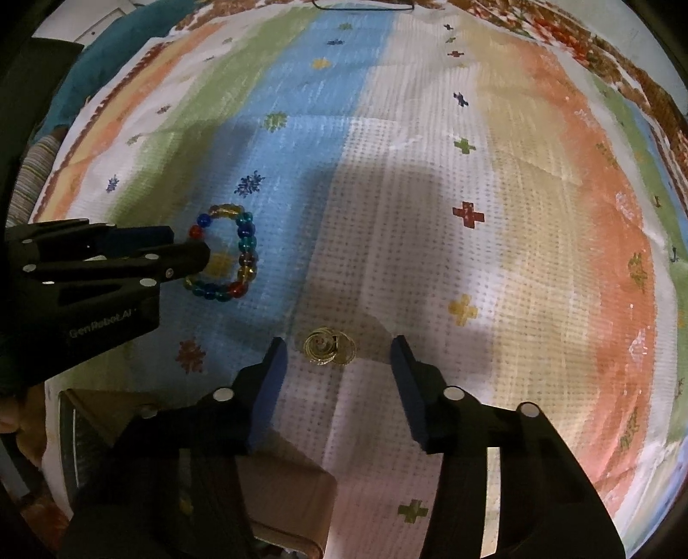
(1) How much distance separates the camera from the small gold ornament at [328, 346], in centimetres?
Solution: 12.8 cm
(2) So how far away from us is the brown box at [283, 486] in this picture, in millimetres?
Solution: 101 mm
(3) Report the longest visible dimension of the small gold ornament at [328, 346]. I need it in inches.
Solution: 1.0 in
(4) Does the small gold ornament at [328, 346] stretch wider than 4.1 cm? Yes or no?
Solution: no
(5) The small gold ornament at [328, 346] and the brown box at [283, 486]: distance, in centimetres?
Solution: 7.9 cm
